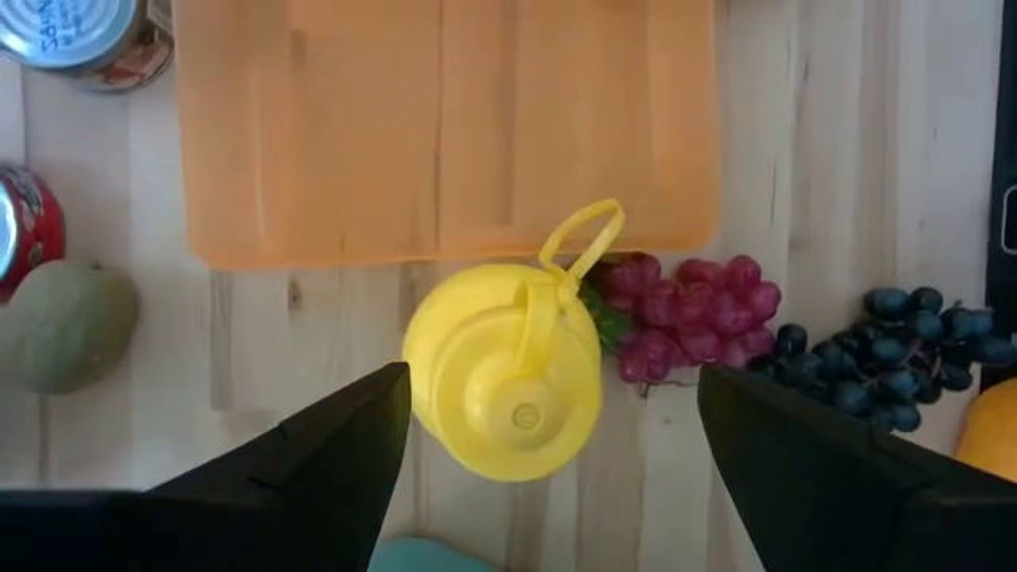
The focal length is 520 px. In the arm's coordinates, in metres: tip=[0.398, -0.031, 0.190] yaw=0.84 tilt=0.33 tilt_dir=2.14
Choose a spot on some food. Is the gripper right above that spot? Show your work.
Food: at (69, 320)
Spot straight below the gripper: (546, 364)
Gap right in the image ≈ -0.218 m
Gap up in the image ≈ 0.001 m
Image right, in the arm's axes = (cos(yaw), sin(yaw)) = (cos(0.84), sin(0.84)) = (0.667, 0.745)
Image up, in the arm's axes = (-sin(yaw), cos(yaw)) = (-0.745, 0.667)
Move = gap right * image right + gap up * image up = -0.218 * (0.667, 0.745) + 0.001 * (-0.745, 0.667) = (-0.146, -0.162) m
Goal = tip + move = (0.398, -0.031) + (-0.146, -0.162) = (0.252, -0.193) m
Length of the move = sqrt((-0.146)^2 + (-0.162)^2) = 0.218 m
Lined up (within 0.02 m)? 0.218 >= 0.02, so no
